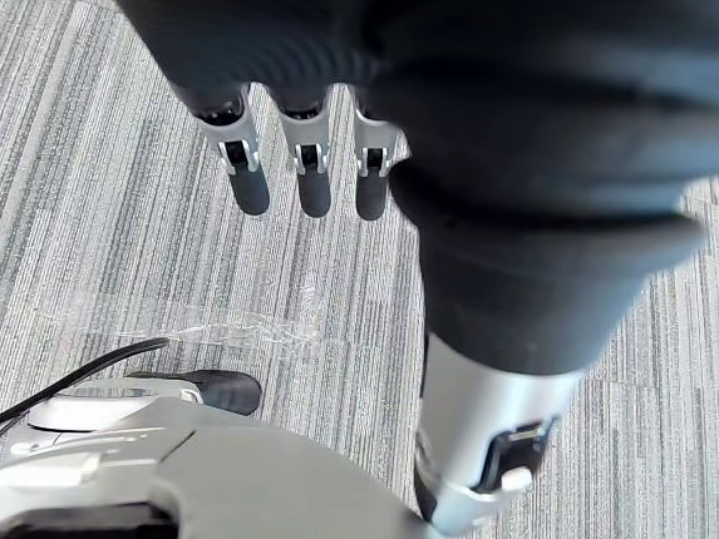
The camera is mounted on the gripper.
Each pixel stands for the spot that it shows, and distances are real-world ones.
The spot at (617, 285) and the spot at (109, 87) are 73 centimetres apart.
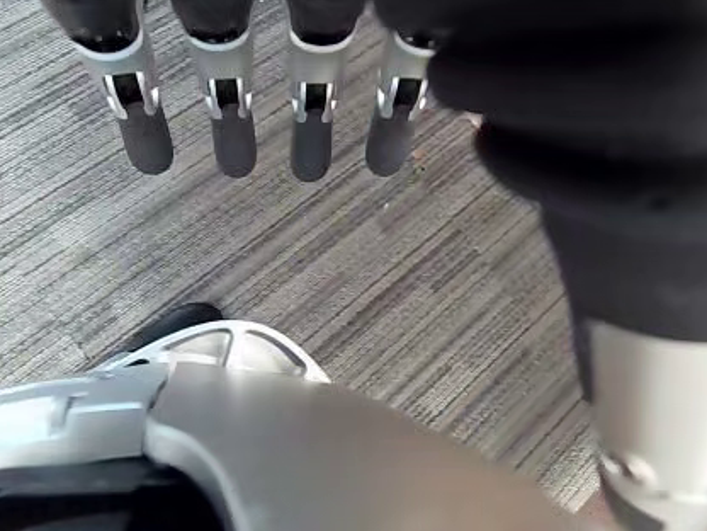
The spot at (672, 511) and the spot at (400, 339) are 58 centimetres apart.
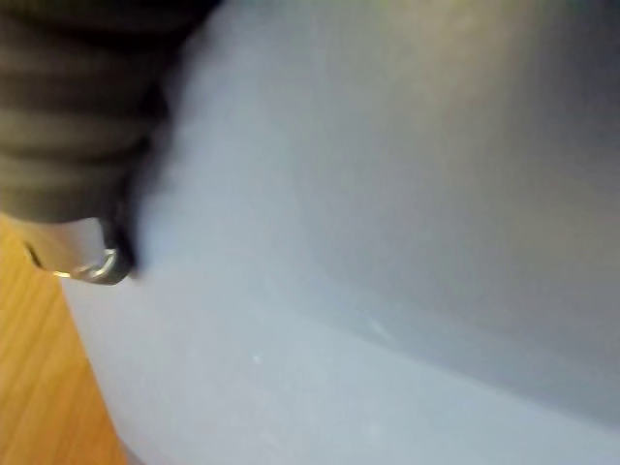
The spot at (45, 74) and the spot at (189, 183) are 5 centimetres apart.
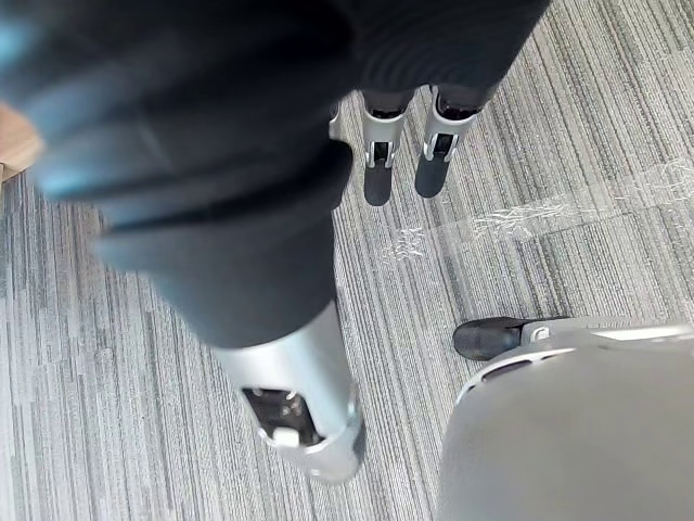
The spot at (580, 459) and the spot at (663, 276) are 51 centimetres apart.
